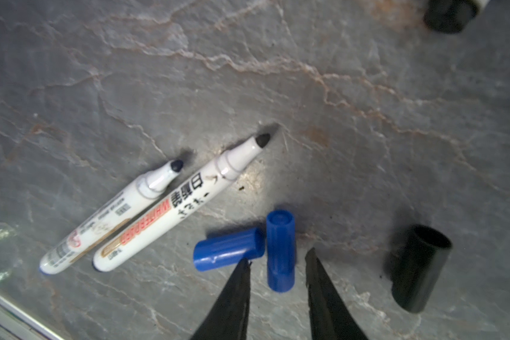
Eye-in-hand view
**If a robot sorting these two by position mixed up its rule and ordered them right-to-left instead of left-to-right, which comes first, the black cap at [419, 267] or the dark-blue-tipped marker at [113, 220]? Format: JSON**
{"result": "the black cap"}

**In the camera image, if the gripper moves a little to the right, is it moving away from or toward the black-tipped marker at [162, 211]? Format: JSON**
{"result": "away from"}

**If something is placed just right of the black cap at [419, 267] in the picture, is it on the side of the black cap at [419, 267] that faces the blue pen cap at [280, 261]? Format: JSON**
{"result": "no"}

**If someone meant to list the black-tipped marker at [162, 211] and the blue pen cap at [280, 261] from left to right but mistakenly went right to left, which would they name first, the black-tipped marker at [162, 211] or the blue pen cap at [280, 261]? Format: JSON**
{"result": "the blue pen cap"}

**If someone looks at this photo as it is, which side, left or right, should they search for the dark-blue-tipped marker at [113, 220]? Format: JSON**
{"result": "left"}

